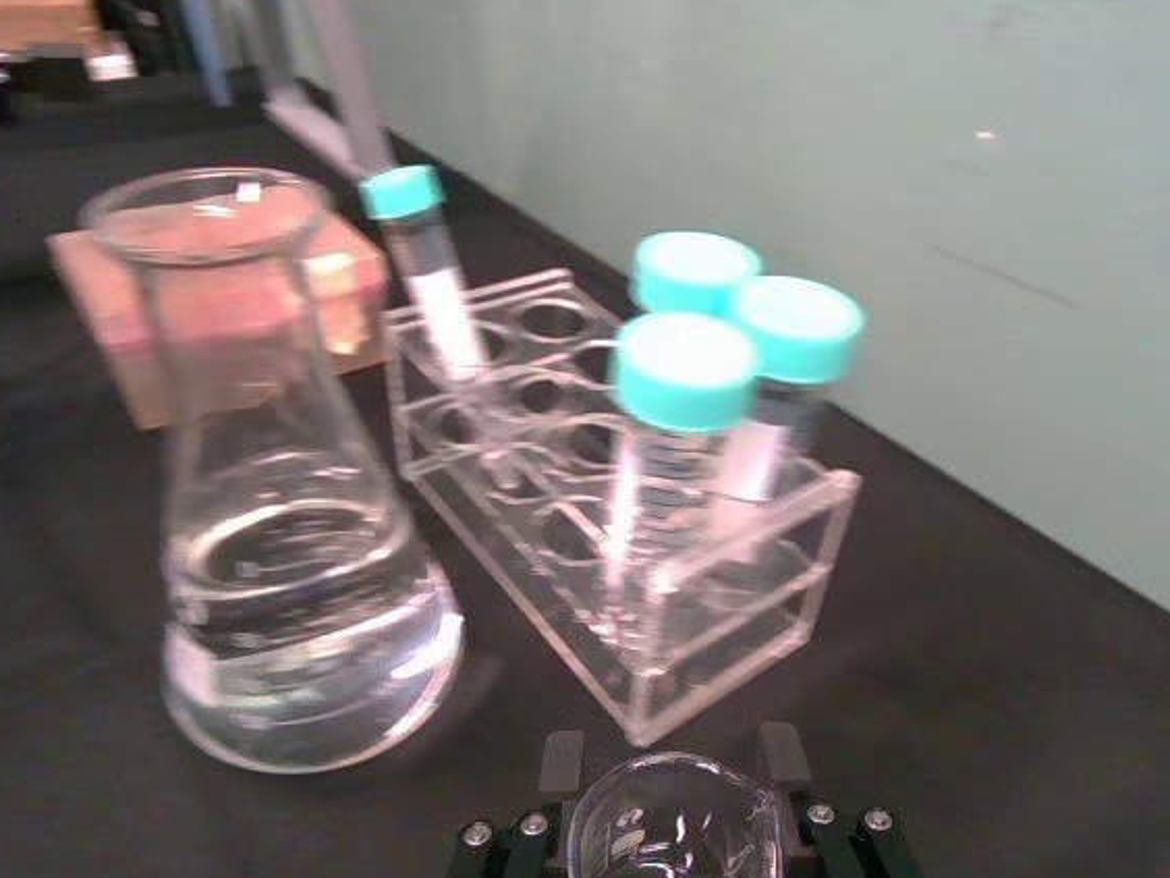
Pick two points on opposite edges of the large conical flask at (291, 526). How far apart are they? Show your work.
Real span: about 15.7 cm
Opposite edges: (232, 168), (331, 766)
Span in the image = sqrt((331 - 232)^2 + (766 - 168)^2) = 606 px
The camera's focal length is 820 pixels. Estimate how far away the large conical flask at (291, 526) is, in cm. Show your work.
Distance from the camera = focal length * real span / span in the image = 820 * 15.7 / 606 = 21.2 cm
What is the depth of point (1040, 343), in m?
0.602
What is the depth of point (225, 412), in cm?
18.1
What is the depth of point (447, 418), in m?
0.327
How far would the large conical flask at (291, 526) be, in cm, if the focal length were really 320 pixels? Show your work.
Distance from the camera = focal length * real span / span in the image = 320 * 15.7 / 606 = 8.3 cm
